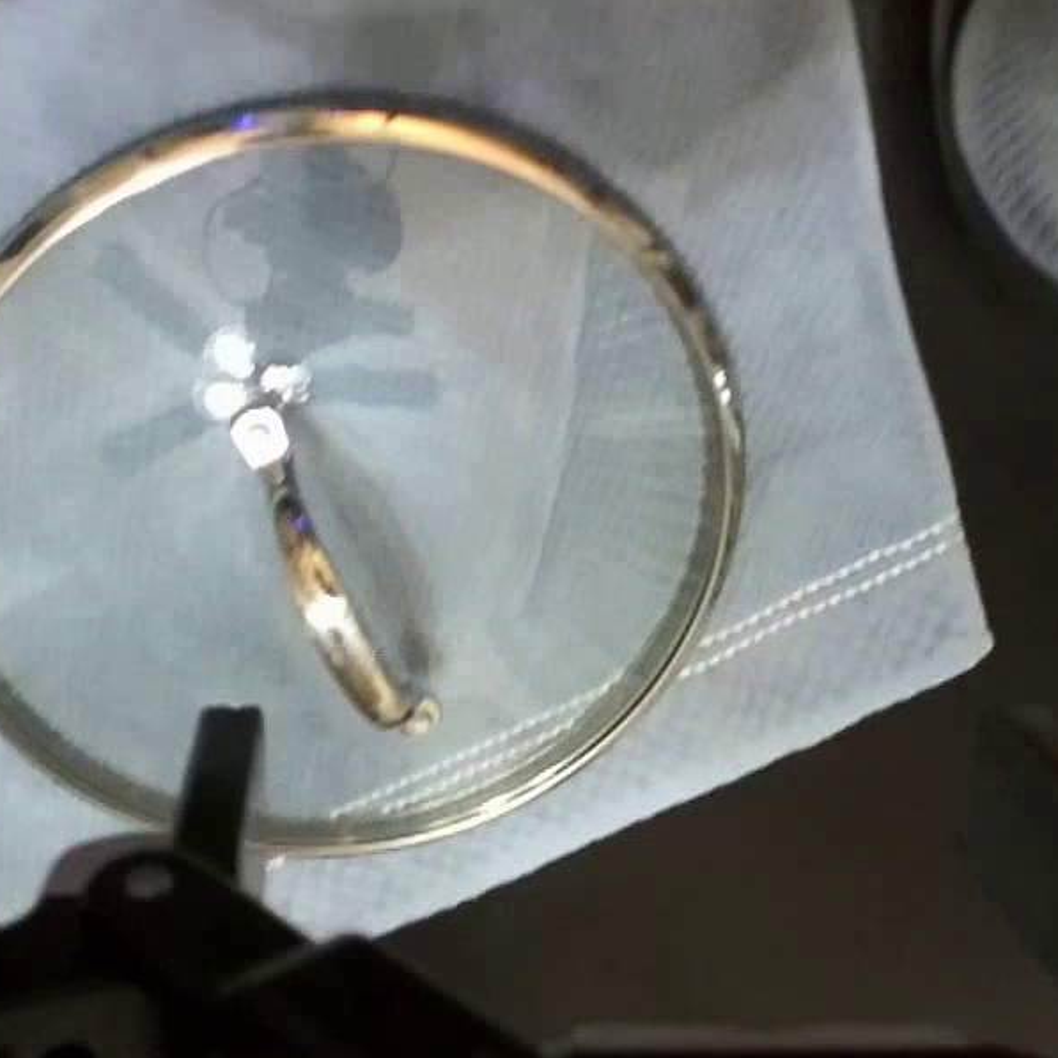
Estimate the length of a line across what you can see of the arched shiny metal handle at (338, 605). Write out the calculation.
Real size ≈ 9.9 cm
Opposite edges: (235, 415), (408, 733)
Size in the image = sqrt((408 - 235)^2 + (733 - 415)^2) = 362 px
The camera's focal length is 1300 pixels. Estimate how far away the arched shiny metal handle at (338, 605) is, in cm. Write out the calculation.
Distance = focal length * real size / size in the image = 1300 * 9.9 / 362 = 35.6 cm
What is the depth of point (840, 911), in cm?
51.8
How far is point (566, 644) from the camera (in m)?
0.433
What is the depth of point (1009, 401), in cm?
40.4
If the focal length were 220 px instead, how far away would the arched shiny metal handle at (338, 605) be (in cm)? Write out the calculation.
Distance = focal length * real size / size in the image = 220 * 9.9 / 362 = 6.0 cm
